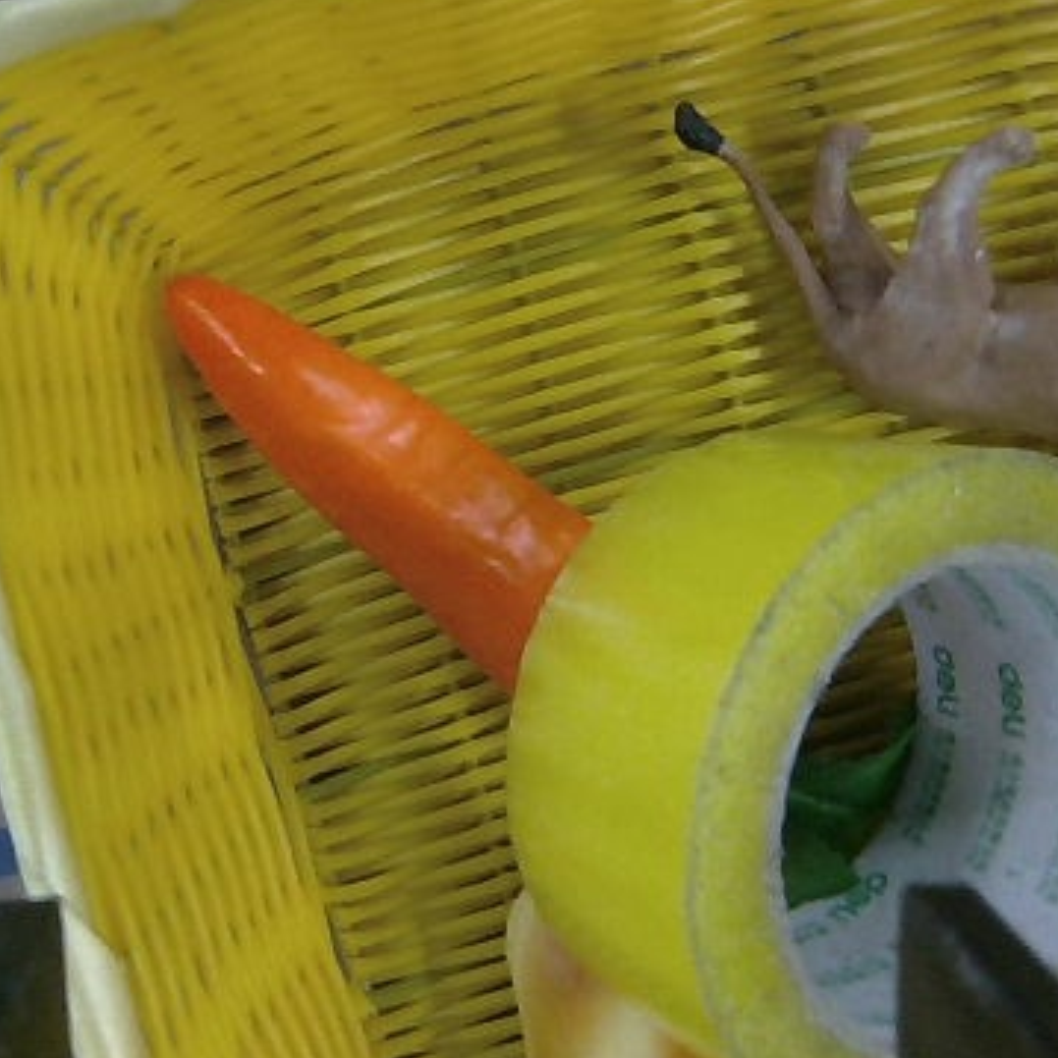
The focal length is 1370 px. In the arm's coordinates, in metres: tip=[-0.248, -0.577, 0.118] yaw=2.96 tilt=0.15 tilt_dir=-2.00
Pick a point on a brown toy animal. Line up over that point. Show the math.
Brown toy animal: pixel (1015, 328)
Going straight down, the gripper lands at: (414, 742)
Offset right in the picture ≈ 0.107 m
Offset up in the picture ≈ 0.076 m
Picture right, in the arm's axes = (cos(yaw), sin(yaw)) = (cos(2.96), sin(2.96)) = (-0.984, 0.181)
Picture up, in the arm's axes = (-sin(yaw), cos(yaw)) = (-0.181, -0.984)
Move = offset right × picture right + offset up × picture up = 0.107 × (-0.984, 0.181) + 0.076 × (-0.181, -0.984) = (-0.119, -0.055) m
Target = tip + move = (-0.248, -0.577) + (-0.119, -0.055) = (-0.367, -0.632) m
Distance to move = √((-0.119)² + (-0.055)²) = 0.131 m
Lined up to begin with (within 0.02 m)? 0.131 ≥ 0.02, so no
